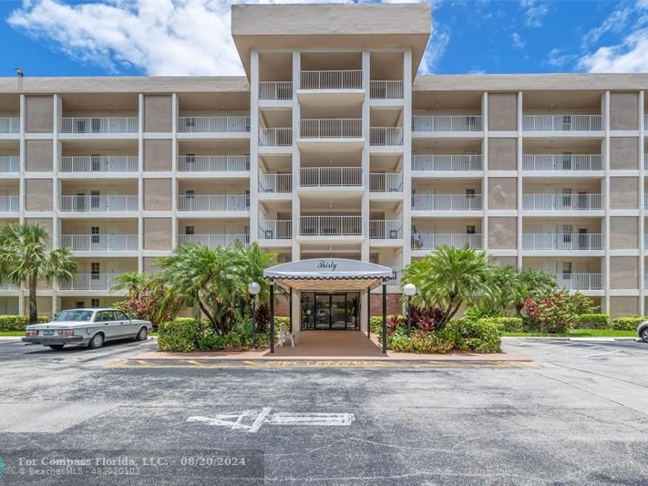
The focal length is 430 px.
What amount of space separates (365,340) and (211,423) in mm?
12129

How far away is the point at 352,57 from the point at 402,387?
20846mm

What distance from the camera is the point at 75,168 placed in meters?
27.8

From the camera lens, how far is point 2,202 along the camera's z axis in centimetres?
2770

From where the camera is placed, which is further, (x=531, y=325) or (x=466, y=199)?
(x=466, y=199)

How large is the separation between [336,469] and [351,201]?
20.7m

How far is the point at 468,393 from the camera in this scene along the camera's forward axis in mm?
9413

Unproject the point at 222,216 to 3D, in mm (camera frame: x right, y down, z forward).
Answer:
(-6154, -1612, 26070)

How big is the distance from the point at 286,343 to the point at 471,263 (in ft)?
25.5

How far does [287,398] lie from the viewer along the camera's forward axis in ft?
29.4

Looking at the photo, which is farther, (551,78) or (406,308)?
(551,78)

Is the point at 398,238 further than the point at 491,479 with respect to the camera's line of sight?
Yes

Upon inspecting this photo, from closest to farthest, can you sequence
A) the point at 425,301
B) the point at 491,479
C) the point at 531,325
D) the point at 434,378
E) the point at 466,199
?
the point at 491,479
the point at 434,378
the point at 425,301
the point at 531,325
the point at 466,199

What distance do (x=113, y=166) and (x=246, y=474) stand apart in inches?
1054

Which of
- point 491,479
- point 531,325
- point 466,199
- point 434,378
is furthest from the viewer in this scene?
point 466,199

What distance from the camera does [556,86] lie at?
25.9 meters

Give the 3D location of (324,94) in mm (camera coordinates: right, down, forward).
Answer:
(57, -8353, 23941)

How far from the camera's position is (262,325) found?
57.3ft

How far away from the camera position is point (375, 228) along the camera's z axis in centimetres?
2571

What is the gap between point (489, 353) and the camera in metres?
15.1

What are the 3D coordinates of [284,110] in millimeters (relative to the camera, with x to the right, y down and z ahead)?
(-2317, -7838, 25302)

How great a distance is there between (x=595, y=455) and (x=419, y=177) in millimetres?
21479

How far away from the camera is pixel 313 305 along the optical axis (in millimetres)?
24767
